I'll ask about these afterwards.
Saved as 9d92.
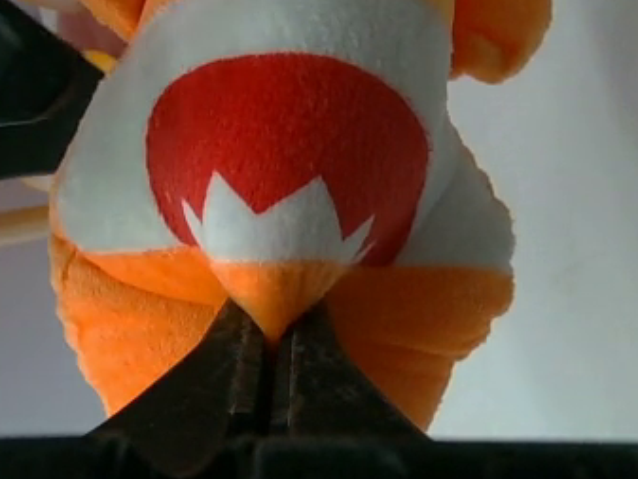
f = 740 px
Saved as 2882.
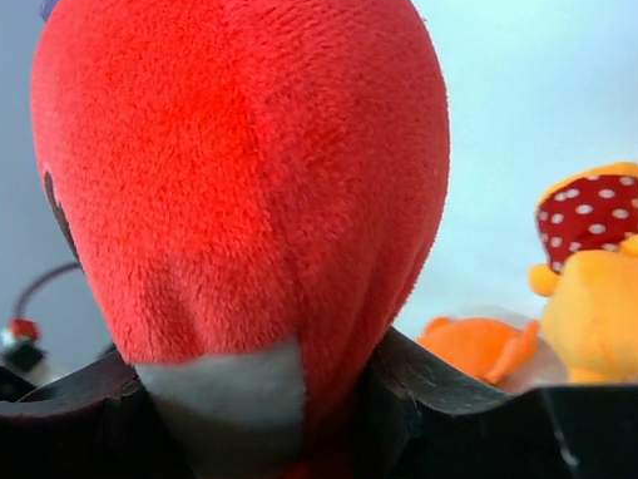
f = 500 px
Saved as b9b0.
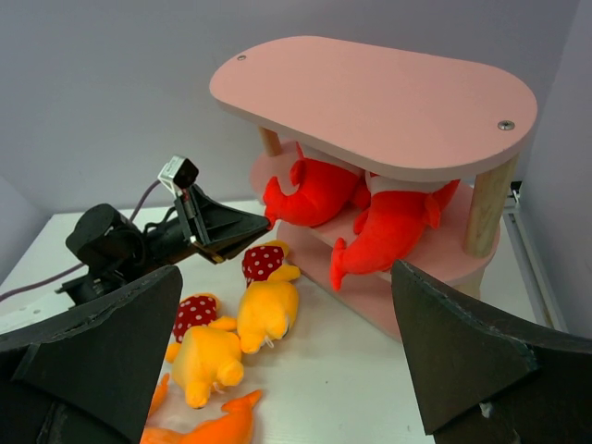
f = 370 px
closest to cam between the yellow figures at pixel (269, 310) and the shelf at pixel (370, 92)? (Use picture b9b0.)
shelf
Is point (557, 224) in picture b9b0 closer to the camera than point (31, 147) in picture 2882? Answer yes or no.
yes
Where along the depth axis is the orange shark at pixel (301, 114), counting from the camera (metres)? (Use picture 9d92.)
0.120
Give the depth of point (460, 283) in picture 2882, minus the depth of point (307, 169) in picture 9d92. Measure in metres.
0.441
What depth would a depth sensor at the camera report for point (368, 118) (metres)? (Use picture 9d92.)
0.125
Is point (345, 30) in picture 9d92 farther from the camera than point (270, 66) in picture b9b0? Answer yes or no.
no
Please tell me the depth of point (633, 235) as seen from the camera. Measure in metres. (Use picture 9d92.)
0.316
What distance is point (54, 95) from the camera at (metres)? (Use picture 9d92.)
0.117
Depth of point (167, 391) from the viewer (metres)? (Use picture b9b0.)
0.585
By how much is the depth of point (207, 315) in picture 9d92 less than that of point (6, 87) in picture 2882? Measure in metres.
0.533
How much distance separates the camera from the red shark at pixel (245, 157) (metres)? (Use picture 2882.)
0.070
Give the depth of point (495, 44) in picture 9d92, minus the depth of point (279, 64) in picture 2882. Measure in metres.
0.103
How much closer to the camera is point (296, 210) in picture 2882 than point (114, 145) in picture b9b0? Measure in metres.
0.723
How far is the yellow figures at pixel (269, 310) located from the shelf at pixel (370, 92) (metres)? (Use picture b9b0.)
0.339
